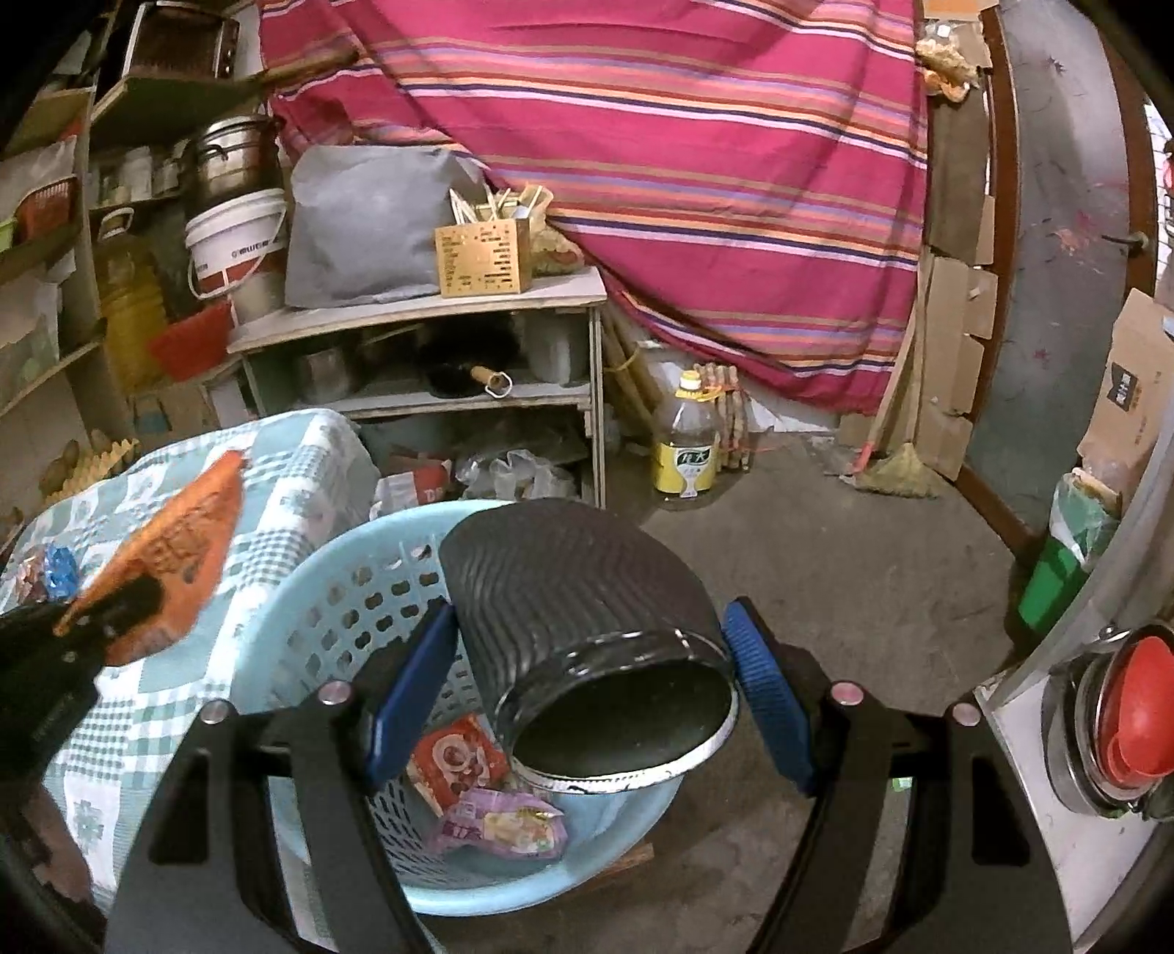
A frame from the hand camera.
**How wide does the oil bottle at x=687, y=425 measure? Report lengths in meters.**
0.160 meters.

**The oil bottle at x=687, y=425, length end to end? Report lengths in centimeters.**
33.6 centimeters.

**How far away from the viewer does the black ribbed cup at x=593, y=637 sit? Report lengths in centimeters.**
8.3 centimeters.

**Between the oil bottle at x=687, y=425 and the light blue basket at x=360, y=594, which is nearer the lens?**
The light blue basket.

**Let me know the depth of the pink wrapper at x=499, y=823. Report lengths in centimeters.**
27.4 centimeters.

